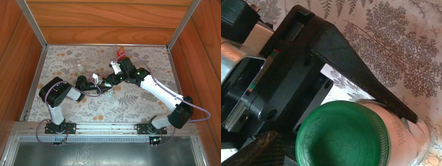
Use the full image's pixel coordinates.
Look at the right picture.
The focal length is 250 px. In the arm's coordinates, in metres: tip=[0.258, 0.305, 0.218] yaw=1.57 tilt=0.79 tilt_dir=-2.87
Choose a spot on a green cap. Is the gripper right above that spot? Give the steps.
Green cap: at (342, 147)
Going straight down, the gripper lands at: (369, 140)
Offset right in the picture ≈ -0.011 m
Offset up in the picture ≈ -0.003 m
Picture right, in the arm's axes = (cos(yaw), sin(yaw)) = (cos(1.57), sin(1.57)) = (0.001, 1.000)
Picture up, in the arm's axes = (-sin(yaw), cos(yaw)) = (-1.000, 0.001)
Move = offset right · picture right + offset up · picture up = -0.011 · (0.001, 1.000) + (-0.003) · (-1.000, 0.001) = (0.003, -0.011) m
New position = tip + move = (0.258, 0.305) + (0.003, -0.011) = (0.261, 0.294) m
Length of the move = √(0.003² + (-0.011)²) = 0.011 m
Lined up (within 0.02 m)? 0.011 < 0.02, so yes
